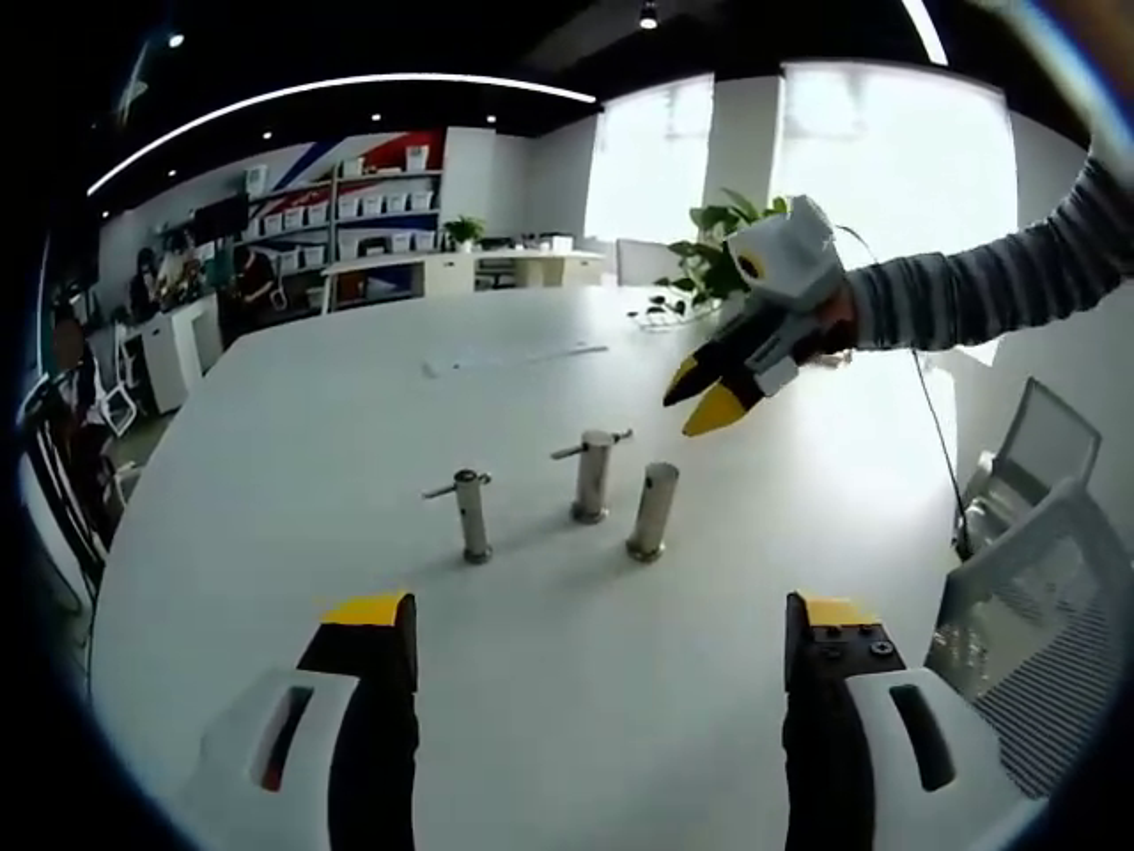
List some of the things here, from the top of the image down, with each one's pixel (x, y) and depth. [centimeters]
1. white storage bin: [417, 156], 362.1 cm
2. white storage bin: [420, 201], 394.7 cm
3. white storage bin: [396, 202], 372.0 cm
4. white storage bin: [371, 204], 352.4 cm
5. white storage bin: [348, 206], 335.5 cm
6. green potted plant: [465, 233], 283.3 cm
7. white storage bin: [403, 242], 405.9 cm
8. white storage bin: [422, 242], 421.2 cm
9. white storage bin: [312, 256], 335.6 cm
10. green potted plant: [709, 277], 76.9 cm
11. metal cylinder: [466, 483], 18.6 cm
12. metal cylinder: [589, 506], 25.5 cm
13. metal cylinder: [645, 543], 22.9 cm

